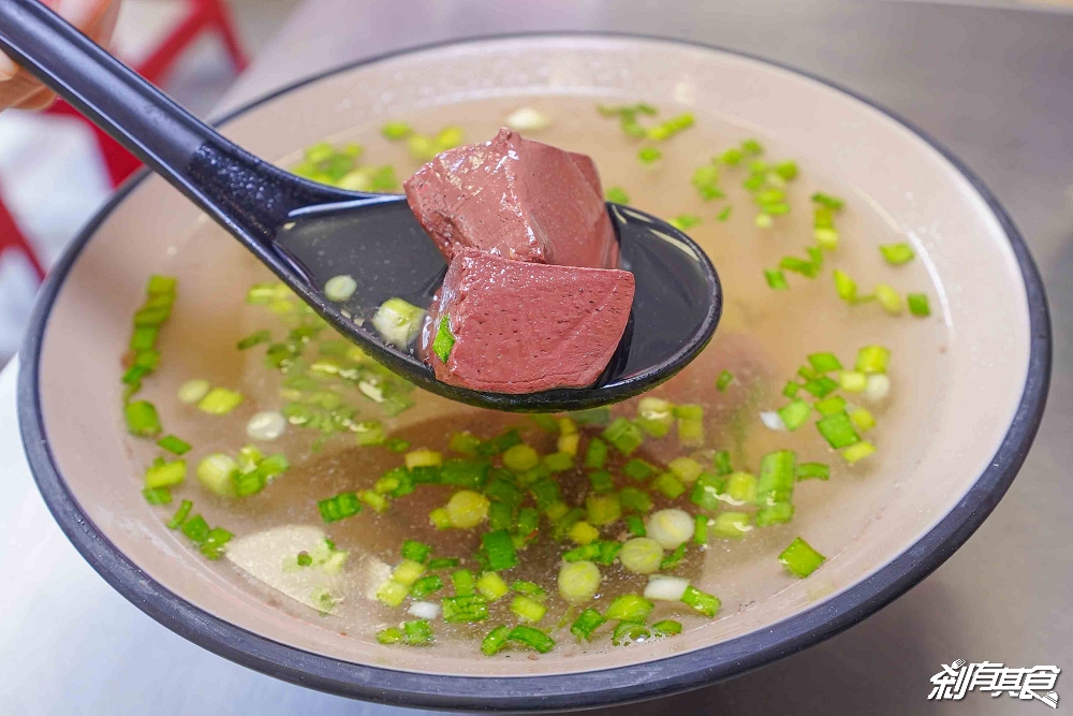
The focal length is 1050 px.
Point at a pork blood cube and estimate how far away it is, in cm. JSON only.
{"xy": [515, 202], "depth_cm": 17.3}
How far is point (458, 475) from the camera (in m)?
0.19
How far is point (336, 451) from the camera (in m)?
0.20
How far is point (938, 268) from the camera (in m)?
0.21
